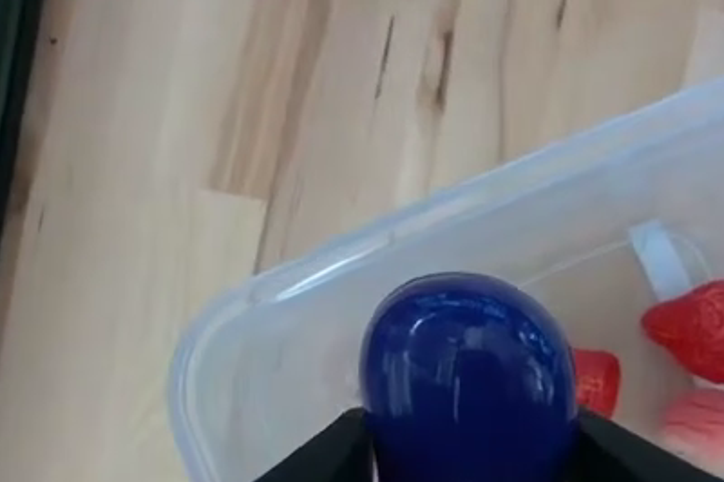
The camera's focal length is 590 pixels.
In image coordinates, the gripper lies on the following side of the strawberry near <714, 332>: left.
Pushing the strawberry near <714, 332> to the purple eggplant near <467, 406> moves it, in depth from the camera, closer
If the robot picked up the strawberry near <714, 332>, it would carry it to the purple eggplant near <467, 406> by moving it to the left in the frame.
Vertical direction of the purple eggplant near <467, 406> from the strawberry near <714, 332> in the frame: down
